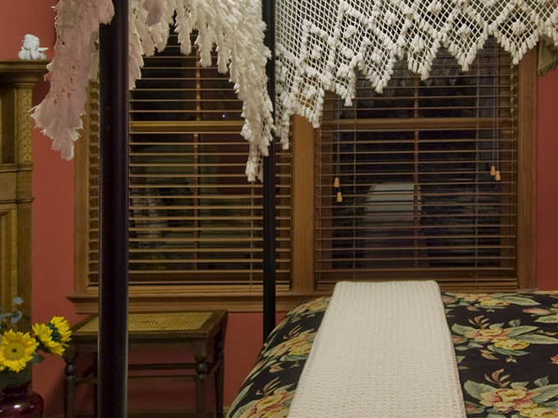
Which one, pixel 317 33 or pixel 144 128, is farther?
pixel 144 128

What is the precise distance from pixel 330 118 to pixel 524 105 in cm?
78

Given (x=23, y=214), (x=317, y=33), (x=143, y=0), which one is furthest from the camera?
(x=23, y=214)

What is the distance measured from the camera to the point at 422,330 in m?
1.97

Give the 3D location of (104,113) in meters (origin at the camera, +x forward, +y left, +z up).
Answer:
(1.34, 0.23, 0.12)

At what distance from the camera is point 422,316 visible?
213 cm

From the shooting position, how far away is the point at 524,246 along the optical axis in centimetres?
390

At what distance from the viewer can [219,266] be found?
4.08m

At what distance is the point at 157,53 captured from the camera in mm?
4014

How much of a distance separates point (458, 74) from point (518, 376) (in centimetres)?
243

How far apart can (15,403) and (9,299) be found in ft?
1.27

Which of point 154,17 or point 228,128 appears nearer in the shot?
point 154,17

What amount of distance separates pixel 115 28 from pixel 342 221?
273 centimetres

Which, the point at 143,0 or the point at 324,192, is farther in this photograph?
the point at 324,192

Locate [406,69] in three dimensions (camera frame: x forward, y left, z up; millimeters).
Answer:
(3966, -514, 561)

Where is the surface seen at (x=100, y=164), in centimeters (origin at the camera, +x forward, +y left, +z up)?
(131, 23, 6)

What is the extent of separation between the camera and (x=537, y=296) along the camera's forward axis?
2512 millimetres

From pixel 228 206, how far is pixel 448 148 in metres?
0.92

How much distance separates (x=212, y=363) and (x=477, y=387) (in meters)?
2.22

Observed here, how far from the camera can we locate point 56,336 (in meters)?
3.46

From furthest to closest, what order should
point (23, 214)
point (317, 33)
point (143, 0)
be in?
point (23, 214), point (317, 33), point (143, 0)

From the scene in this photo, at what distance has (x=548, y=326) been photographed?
210 centimetres

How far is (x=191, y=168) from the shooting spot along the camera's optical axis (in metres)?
4.08
